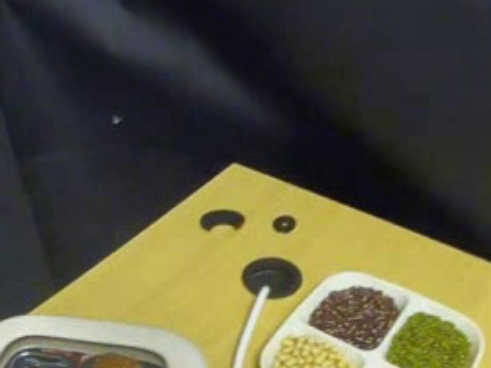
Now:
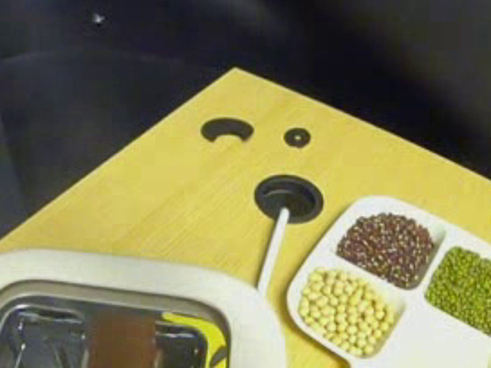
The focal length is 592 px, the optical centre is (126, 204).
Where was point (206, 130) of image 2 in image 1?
[204, 221]
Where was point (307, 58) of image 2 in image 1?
[299, 151]
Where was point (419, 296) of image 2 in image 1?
[378, 355]
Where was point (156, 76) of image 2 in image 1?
[165, 173]
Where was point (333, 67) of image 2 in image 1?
[322, 159]
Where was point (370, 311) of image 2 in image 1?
out of view
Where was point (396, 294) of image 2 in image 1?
[357, 354]
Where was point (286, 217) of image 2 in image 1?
[266, 293]
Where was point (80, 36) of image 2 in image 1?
[100, 135]
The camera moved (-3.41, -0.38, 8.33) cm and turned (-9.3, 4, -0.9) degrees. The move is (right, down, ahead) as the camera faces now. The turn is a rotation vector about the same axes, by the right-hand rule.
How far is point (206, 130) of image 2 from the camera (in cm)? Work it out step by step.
Match in image 1: (204, 221)
Lens distortion: too large to triangulate
Depth by eye ≈ 53.1 cm
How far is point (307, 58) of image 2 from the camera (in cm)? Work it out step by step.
Match in image 1: (299, 151)
Lens distortion: too large to triangulate
Depth by eye ≈ 57.2 cm
